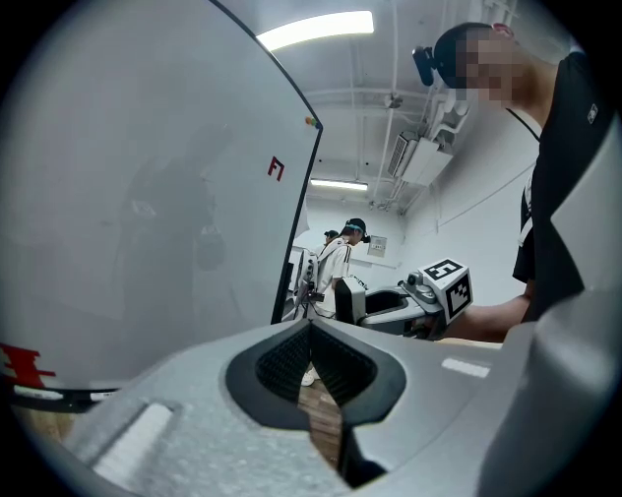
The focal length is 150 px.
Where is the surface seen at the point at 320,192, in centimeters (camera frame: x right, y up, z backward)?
(25.9, 155.4, -394.9)

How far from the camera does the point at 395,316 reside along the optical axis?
0.579 feet

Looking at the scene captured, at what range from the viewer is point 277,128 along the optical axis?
0.359 m

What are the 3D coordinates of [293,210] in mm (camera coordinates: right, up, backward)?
(-58, 130, -490)

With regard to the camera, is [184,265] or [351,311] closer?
[351,311]

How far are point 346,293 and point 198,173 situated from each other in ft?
1.098

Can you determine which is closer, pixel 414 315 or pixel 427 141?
pixel 414 315

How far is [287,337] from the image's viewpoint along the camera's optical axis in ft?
0.269

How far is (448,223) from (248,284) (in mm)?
2682

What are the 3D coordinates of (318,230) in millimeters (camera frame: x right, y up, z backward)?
(209, 504, -4176)

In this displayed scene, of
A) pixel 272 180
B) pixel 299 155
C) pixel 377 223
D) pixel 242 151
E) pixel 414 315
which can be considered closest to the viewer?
pixel 414 315

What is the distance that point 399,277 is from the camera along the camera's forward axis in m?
3.479

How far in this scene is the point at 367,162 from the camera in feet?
8.997

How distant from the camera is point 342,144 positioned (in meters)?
2.445

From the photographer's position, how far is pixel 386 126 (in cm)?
178.4

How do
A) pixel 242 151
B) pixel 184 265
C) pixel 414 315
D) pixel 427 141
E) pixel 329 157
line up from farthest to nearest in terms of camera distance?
pixel 329 157 → pixel 427 141 → pixel 242 151 → pixel 184 265 → pixel 414 315

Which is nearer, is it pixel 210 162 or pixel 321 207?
pixel 210 162

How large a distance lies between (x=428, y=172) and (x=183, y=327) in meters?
2.964

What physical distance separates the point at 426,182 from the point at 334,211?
246.1 centimetres

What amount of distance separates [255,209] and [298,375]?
0.359 meters

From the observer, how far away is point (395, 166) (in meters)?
2.061

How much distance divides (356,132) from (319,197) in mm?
2227

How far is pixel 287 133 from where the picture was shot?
39.7 centimetres
